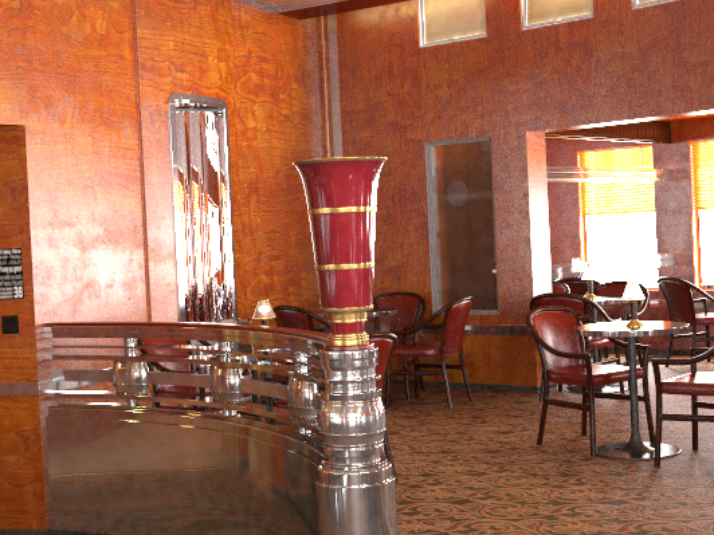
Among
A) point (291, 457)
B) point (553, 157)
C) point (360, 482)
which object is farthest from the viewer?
point (553, 157)

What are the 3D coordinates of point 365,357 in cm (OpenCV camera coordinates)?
(4, 36, 479)

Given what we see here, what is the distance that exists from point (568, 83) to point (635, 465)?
3574mm

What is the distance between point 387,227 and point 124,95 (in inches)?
119

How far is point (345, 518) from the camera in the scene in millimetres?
4748

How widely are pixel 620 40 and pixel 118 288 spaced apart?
4004 millimetres

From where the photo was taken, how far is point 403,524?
5368 millimetres

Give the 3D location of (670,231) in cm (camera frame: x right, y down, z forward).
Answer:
(301, -35, 1139)

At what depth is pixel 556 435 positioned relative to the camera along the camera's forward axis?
7445 millimetres

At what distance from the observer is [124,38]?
7.91m

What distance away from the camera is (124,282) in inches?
308

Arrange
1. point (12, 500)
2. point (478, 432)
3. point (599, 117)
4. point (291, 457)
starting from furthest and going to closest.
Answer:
1. point (599, 117)
2. point (478, 432)
3. point (12, 500)
4. point (291, 457)

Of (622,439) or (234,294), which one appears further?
(234,294)

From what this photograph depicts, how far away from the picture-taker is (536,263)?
9.36 meters

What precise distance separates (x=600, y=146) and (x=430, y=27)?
1.88 meters

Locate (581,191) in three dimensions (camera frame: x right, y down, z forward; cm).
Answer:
(193, -66, 1017)

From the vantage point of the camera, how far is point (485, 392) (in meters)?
9.53

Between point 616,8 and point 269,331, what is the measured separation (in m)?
4.23

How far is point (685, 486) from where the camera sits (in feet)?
19.2

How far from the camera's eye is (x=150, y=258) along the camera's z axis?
26.4ft

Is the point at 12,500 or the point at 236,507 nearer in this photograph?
the point at 236,507

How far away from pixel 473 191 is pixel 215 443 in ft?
13.4

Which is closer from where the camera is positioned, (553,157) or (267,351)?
(267,351)
